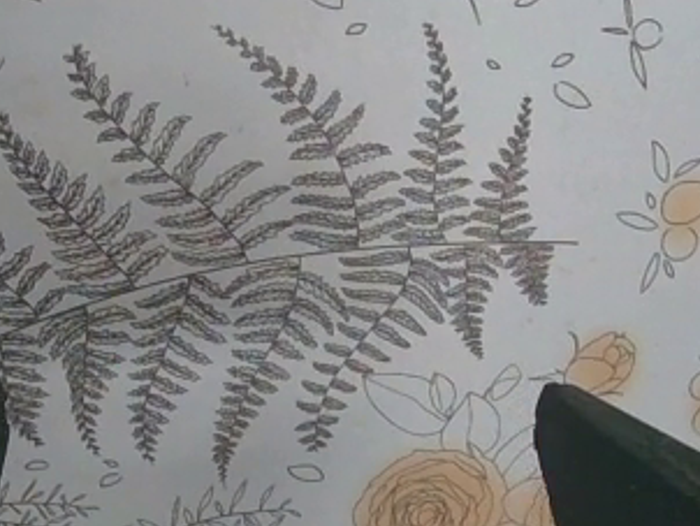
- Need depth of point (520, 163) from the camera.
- around 0.21m
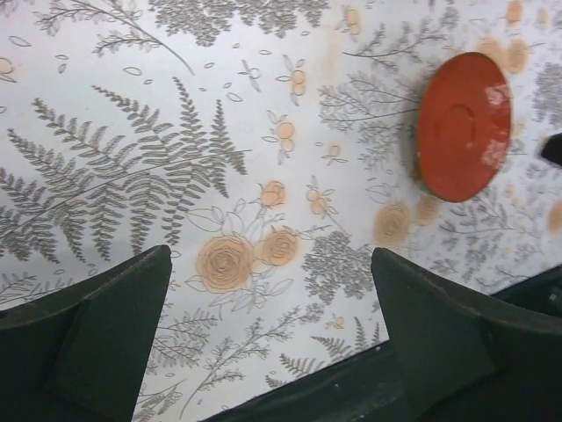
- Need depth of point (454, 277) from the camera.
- around 0.34m
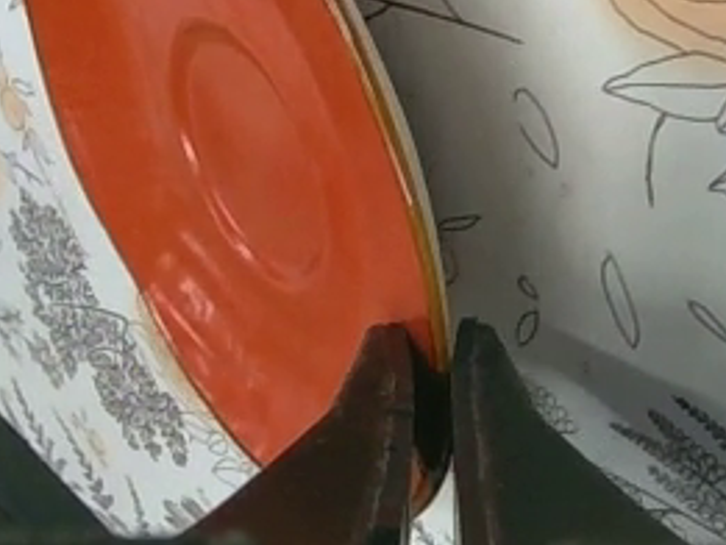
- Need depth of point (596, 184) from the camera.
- around 0.13m
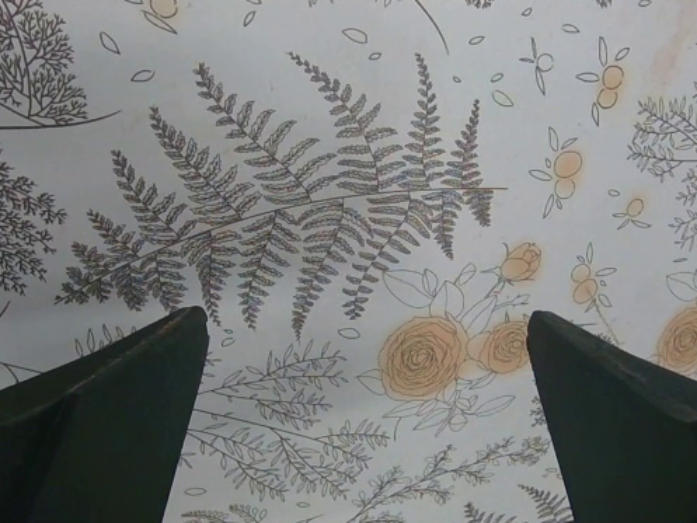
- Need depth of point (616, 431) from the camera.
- around 0.09m
